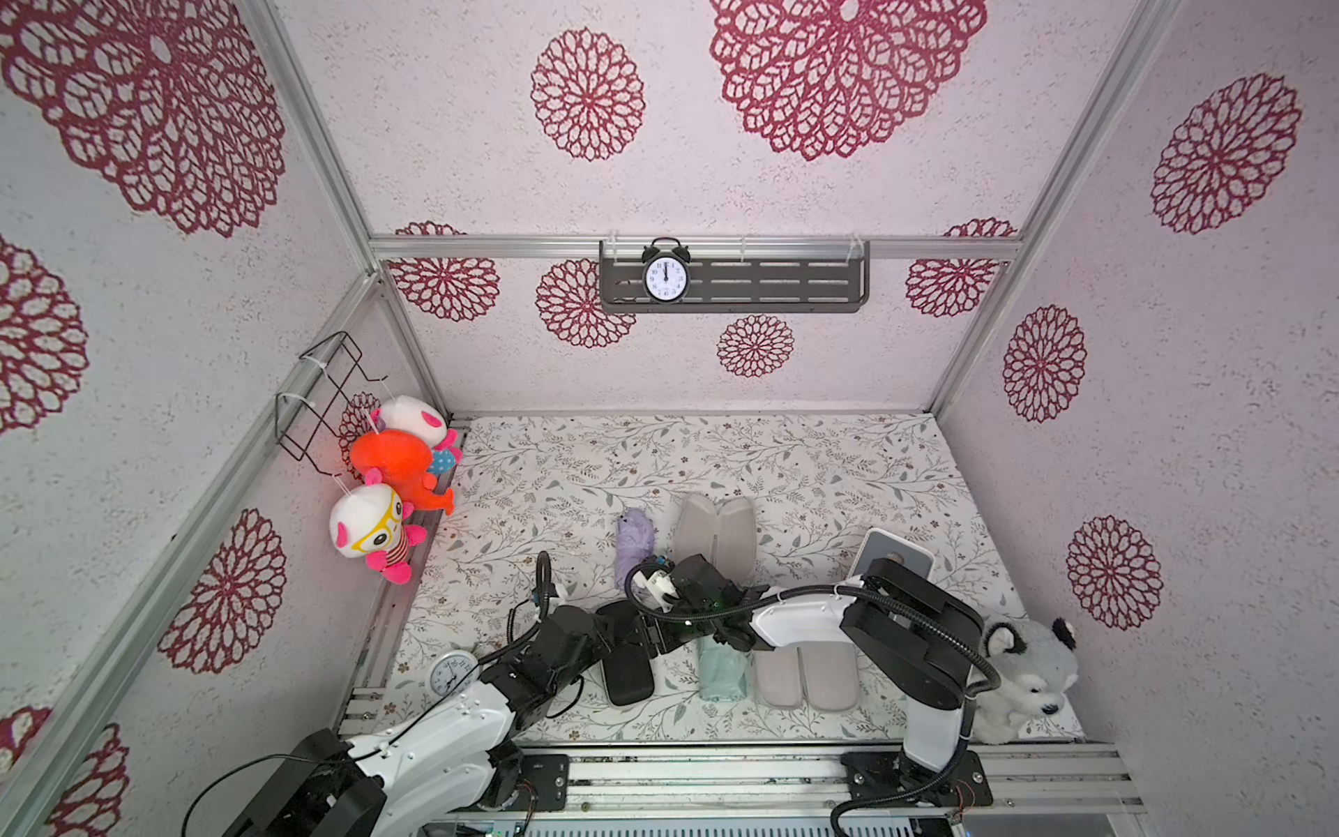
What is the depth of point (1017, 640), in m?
0.677
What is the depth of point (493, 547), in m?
1.014
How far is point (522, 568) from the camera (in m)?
0.984
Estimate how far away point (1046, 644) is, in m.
0.679
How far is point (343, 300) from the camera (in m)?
0.902
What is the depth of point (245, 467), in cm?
65.8
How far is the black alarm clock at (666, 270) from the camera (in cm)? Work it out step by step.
Edge pixels: (666, 237), (666, 304)
True size ≈ 12.0 cm
Apparent size = 304 - 237 = 67 px
Focal length ≈ 520 px
Distance = focal length × true size / apparent size = 520 × 12.0 / 67 = 93.1 cm
